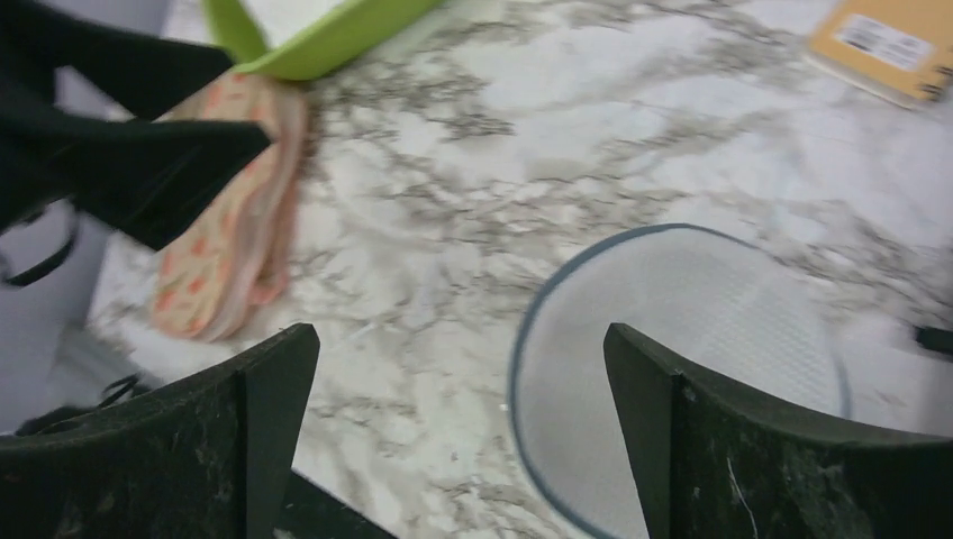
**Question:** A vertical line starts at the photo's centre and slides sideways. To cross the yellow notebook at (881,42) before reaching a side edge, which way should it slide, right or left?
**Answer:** right

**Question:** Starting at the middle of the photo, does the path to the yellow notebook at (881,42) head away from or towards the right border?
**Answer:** towards

